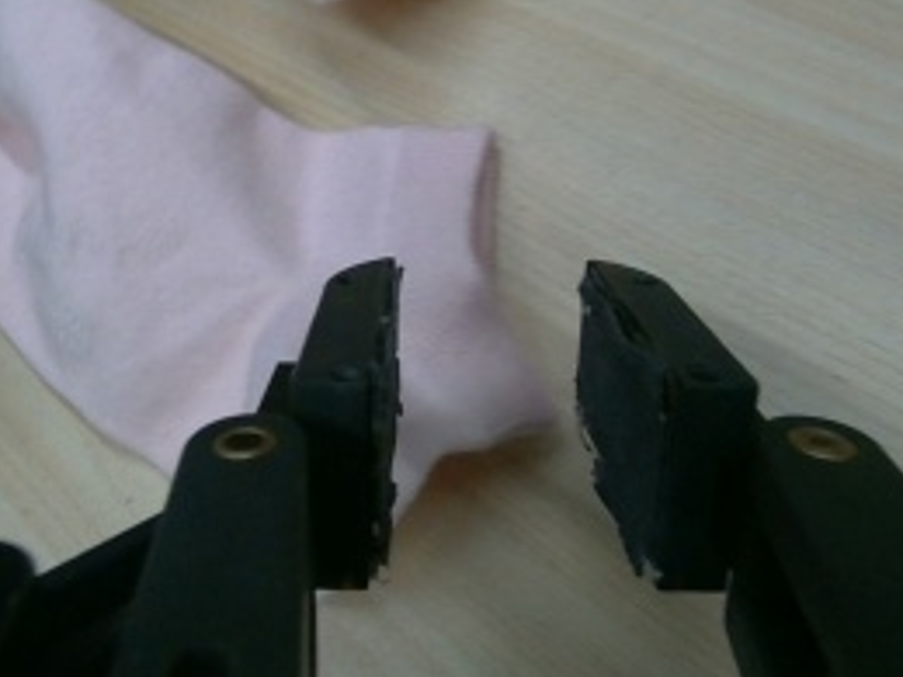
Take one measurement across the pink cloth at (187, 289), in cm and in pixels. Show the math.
Actual span ≈ 7.7 cm
Edges: (132, 447), (256, 97)
Apparent span = √((256 − 132)² + (447 − 97)²) = 371 px
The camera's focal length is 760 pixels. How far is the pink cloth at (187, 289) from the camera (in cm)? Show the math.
Depth = focal length × actual span / apparent span = 760 × 7.7 / 371 = 15.8 cm
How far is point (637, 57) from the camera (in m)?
0.152
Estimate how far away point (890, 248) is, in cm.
12.8
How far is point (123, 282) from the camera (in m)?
0.143
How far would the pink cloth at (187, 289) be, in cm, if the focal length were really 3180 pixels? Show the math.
Depth = focal length × actual span / apparent span = 3180 × 7.7 / 371 = 66.0 cm
